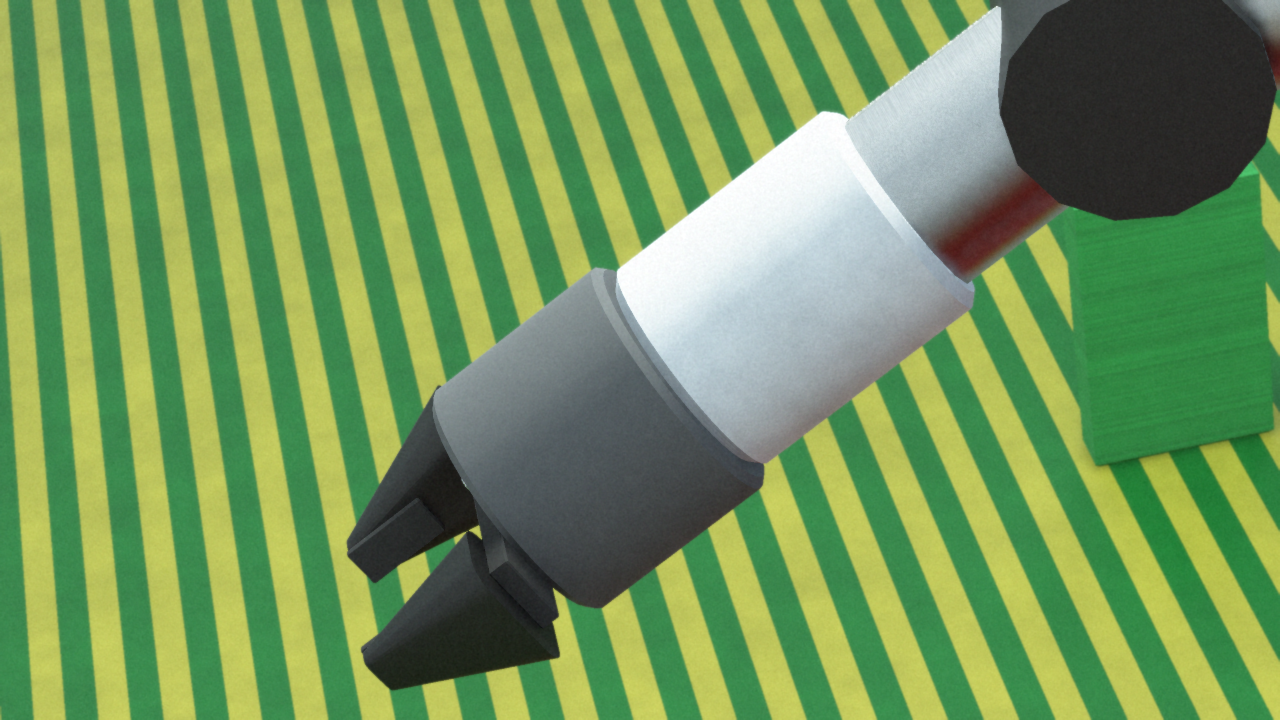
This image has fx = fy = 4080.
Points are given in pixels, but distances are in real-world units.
From pixel (894, 152) to pixel (113, 37) it is 99in.
A string stretched from pixel (81, 239) to pixel (214, 700) would measure 26in.
Measured from the camera, pixel (81, 239) sits behind pixel (1147, 29) by 86in.
The actual distance between pixel (1147, 29) and pixel (547, 374) is close to 7in.
